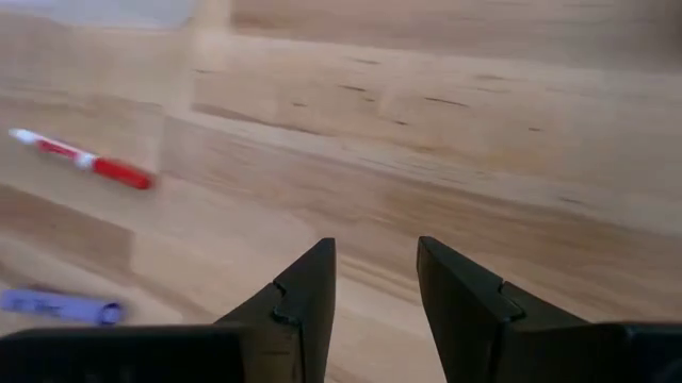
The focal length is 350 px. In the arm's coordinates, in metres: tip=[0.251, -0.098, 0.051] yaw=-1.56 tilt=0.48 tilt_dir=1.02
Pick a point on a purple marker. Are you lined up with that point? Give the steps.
Purple marker: at (69, 307)
Where the gripper would land: (421, 217)
Offset right in the image ≈ -0.248 m
Offset up in the image ≈ -0.082 m
Image right, in the arm's axes = (cos(yaw), sin(yaw)) = (cos(-1.56), sin(-1.56)) = (0.011, -1.000)
Image up, in the arm's axes = (-sin(yaw), cos(yaw)) = (1.000, 0.011)
Move = offset right · image right + offset up · image up = -0.248 · (0.011, -1.000) + (-0.082) · (1.000, 0.011) = (-0.085, 0.247) m
Goal = tip + move = (0.251, -0.098) + (-0.085, 0.247) = (0.166, 0.149) m
Length of the move = √((-0.085)² + 0.247²) = 0.261 m
Lined up (within 0.02 m)? 0.261 ≥ 0.02, so no
